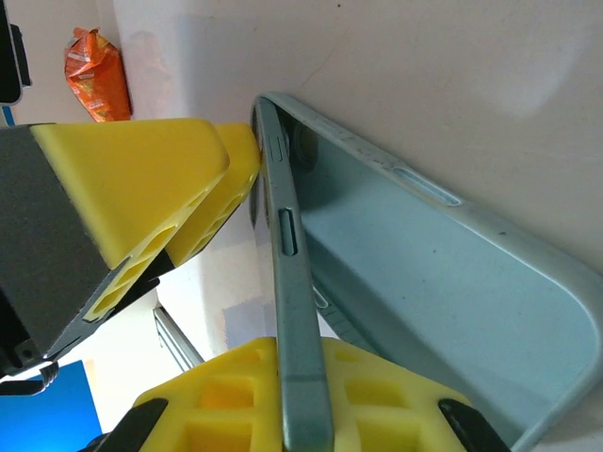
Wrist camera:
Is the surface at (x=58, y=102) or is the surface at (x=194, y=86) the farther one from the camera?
The surface at (x=58, y=102).
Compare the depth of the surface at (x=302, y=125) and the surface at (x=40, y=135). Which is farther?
The surface at (x=302, y=125).
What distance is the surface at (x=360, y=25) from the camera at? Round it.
5 inches.
